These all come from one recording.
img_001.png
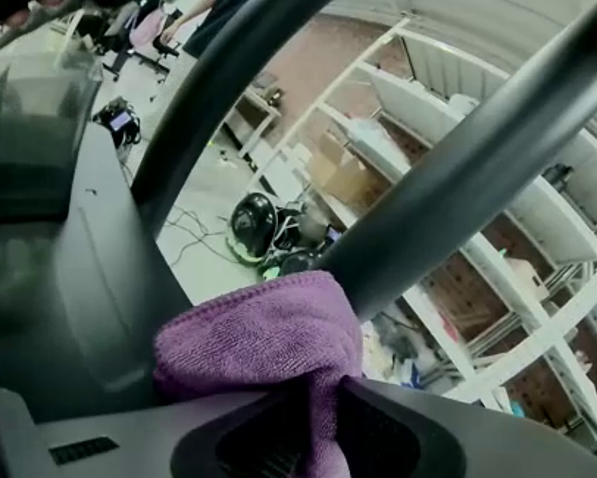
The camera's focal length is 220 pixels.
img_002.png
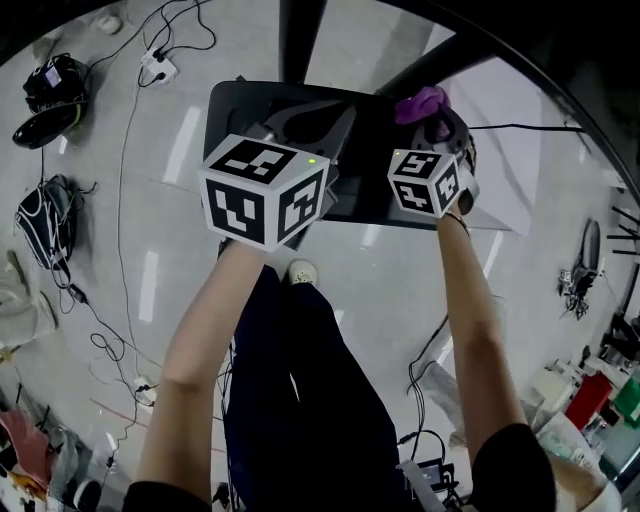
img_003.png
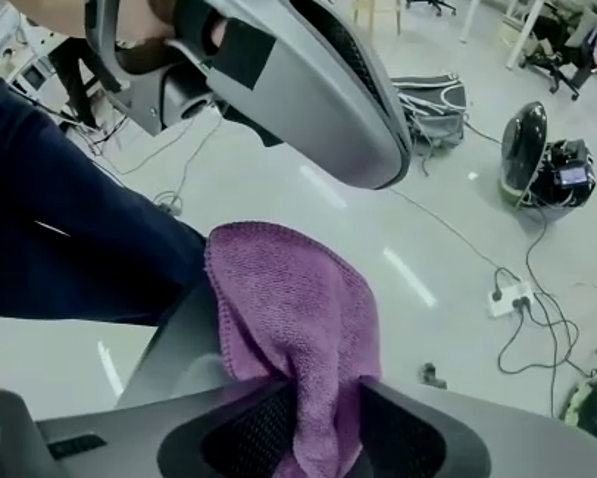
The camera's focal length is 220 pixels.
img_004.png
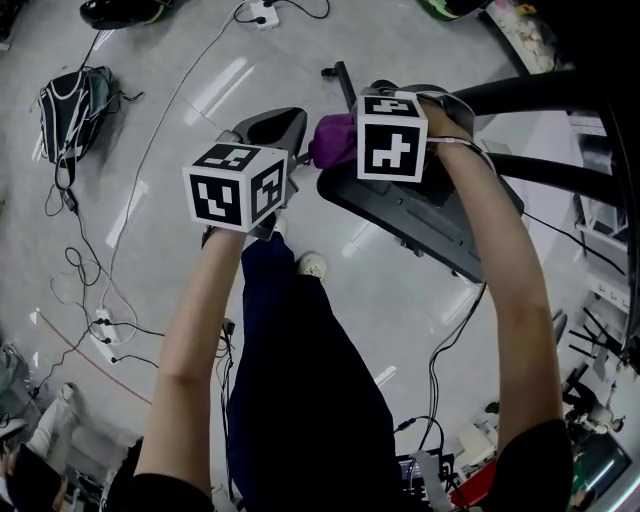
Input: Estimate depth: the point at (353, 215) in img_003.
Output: Estimated at 0.86 metres.
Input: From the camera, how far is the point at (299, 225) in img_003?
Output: Maybe 0.89 metres.
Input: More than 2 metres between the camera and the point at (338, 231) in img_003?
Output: No
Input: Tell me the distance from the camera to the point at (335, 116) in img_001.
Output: 1.40 metres or so.
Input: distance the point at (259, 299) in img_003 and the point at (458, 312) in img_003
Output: Straight line: 0.81 metres.
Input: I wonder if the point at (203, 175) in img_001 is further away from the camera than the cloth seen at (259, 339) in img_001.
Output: Yes
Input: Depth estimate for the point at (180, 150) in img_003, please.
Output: It's roughly 1.20 metres from the lens.
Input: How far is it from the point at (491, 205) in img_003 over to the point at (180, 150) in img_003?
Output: The distance is about 1.61 metres.
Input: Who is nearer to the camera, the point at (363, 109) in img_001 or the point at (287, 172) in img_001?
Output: Looks like the point at (363, 109) in img_001.
